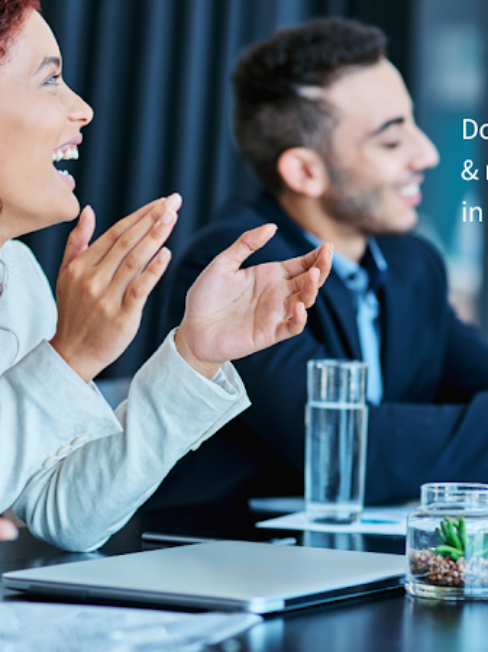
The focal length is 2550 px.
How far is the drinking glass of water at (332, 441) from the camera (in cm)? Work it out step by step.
Edges: (337, 360), (334, 522)
Actual size ~ 15.6 cm
Size in pixels = sqrt((337 - 334)**2 + (522 - 360)**2) = 162 px
Depth = focal length * actual size / size in pixels = 2550 * 15.6 / 162 = 245.6 cm
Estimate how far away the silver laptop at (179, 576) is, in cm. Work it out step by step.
Edges: (13, 571), (375, 592)
Actual size ~ 28.6 cm
Size in pixels = sqrt((375 - 13)**2 + (592 - 571)**2) = 363 px
Depth = focal length * actual size / size in pixels = 2550 * 28.6 / 363 = 200.9 cm
